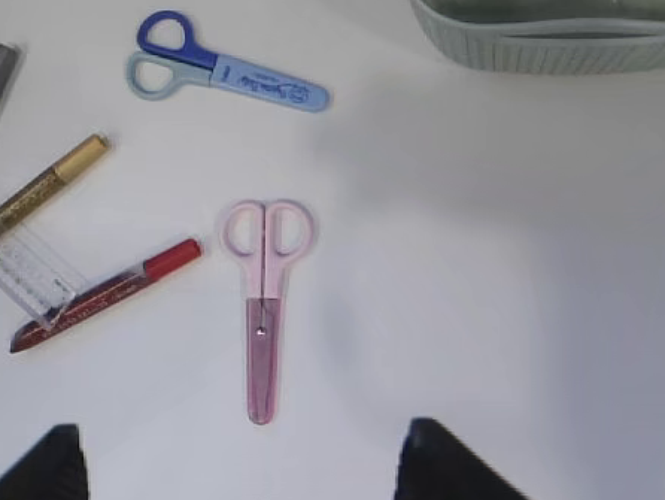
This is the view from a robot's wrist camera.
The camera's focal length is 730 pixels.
### remaining TCP advance to the pink scissors at 266,305? [cm] Use a full sentence.
The pink scissors at 266,305 lie ahead of the gripper tips, along the gripper axis, by 26.4 cm.

### Is the gripper more to the left than the pink scissors at 266,305 is? Return a boolean.
True

